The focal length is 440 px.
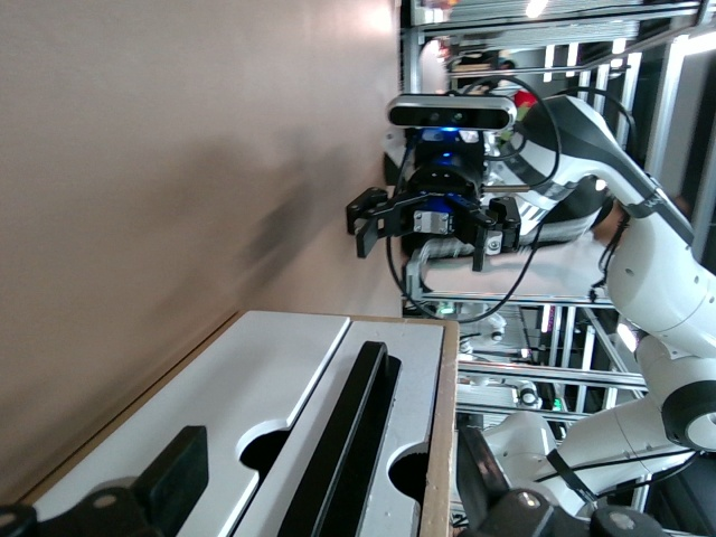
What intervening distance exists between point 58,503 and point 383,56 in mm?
1090

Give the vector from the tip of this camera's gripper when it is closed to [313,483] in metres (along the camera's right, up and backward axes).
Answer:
(-0.010, -0.027, -0.018)

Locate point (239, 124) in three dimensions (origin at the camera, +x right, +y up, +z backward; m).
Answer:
(-0.115, 0.140, -0.408)

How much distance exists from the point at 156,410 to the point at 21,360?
0.084 metres

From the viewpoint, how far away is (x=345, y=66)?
2.435ft

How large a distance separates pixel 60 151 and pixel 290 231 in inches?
12.39

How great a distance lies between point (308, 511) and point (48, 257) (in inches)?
7.17

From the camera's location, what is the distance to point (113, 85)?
0.260m

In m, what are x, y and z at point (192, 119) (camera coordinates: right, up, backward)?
(-0.132, 0.120, -0.337)

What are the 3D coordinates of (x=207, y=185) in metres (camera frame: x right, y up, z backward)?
(-0.128, 0.073, -0.359)

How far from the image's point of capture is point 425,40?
69.30 inches

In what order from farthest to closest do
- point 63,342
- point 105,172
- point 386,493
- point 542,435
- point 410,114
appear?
point 542,435 > point 410,114 > point 105,172 > point 63,342 > point 386,493

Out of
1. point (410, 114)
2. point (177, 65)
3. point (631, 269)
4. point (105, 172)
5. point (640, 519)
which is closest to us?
point (640, 519)

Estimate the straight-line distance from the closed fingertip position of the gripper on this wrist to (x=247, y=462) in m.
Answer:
0.097

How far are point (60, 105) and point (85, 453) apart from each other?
0.191 m

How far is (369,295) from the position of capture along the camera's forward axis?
1.001 meters

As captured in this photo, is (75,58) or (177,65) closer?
(75,58)

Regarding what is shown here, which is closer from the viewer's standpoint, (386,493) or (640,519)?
(640,519)

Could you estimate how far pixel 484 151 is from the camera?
0.445 meters

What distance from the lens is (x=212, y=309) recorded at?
14.59 inches

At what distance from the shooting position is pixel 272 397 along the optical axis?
0.280m

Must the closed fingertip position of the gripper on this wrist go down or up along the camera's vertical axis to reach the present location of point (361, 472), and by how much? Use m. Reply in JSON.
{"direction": "down", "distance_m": 0.037}

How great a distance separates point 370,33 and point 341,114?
326mm

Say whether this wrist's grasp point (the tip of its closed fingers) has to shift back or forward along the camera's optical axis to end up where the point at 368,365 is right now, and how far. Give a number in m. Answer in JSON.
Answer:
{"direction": "forward", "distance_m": 0.100}

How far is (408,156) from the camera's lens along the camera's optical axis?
47.2 cm

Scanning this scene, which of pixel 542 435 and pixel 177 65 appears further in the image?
pixel 542 435

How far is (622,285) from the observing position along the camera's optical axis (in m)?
0.586
